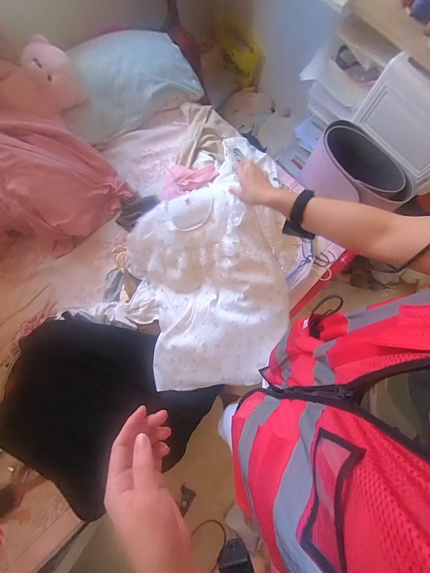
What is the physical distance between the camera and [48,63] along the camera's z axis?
79.9cm

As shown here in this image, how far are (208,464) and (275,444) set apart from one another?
4.124ft

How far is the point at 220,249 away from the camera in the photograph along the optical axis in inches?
28.33

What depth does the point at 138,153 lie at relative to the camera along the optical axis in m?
1.00

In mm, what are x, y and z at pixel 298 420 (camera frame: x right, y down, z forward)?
(118, 190, 327)

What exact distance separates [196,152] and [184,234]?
0.47 m

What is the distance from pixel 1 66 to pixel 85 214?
528 millimetres

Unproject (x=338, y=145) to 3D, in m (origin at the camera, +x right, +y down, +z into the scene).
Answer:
(0.426, -0.487, 0.797)

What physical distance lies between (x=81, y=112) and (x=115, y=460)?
1202 millimetres

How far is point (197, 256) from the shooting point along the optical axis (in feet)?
2.48

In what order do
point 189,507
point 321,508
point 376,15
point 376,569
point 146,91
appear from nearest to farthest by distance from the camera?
point 376,569 → point 321,508 → point 376,15 → point 146,91 → point 189,507

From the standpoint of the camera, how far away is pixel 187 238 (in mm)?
735

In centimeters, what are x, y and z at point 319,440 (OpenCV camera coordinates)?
(11.4, 17.0, 25.4)

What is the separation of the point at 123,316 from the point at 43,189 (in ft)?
1.67

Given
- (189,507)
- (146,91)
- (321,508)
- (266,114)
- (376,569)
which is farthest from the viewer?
(266,114)

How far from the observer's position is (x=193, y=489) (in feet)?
3.92

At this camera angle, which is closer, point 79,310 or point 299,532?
point 299,532

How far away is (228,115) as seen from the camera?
1.41 m

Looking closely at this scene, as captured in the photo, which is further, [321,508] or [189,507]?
[189,507]

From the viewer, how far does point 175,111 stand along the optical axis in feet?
3.33

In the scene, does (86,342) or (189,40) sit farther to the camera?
(189,40)

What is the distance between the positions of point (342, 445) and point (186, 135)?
1146 mm

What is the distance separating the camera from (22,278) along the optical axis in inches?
36.13
